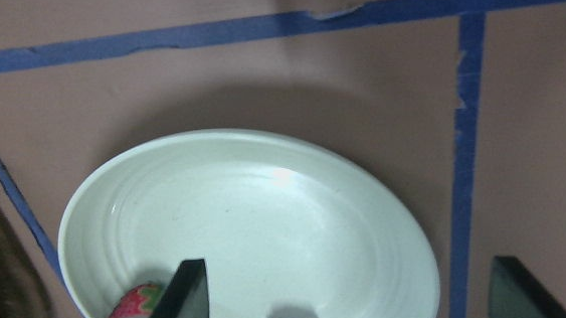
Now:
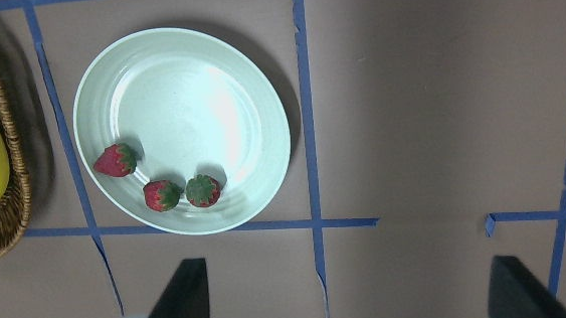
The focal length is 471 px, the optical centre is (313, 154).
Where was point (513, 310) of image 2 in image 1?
on the gripper
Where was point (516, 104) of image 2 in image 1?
out of view
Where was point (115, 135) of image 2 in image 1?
[133, 268]
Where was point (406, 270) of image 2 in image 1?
out of view
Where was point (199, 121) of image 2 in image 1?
[274, 250]
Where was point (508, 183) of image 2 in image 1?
out of view
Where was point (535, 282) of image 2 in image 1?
on the gripper
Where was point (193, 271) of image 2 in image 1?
on the gripper
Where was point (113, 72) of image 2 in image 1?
[118, 192]
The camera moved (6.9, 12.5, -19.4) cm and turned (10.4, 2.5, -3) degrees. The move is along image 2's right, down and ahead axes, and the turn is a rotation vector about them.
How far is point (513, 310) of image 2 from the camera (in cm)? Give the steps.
Same point in image 1: it moves with the camera, so can't triangulate
Depth ≈ 12.6 cm
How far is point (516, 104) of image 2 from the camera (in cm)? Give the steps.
Same point in image 1: out of view, so can't triangulate
Depth ≈ 41.1 cm
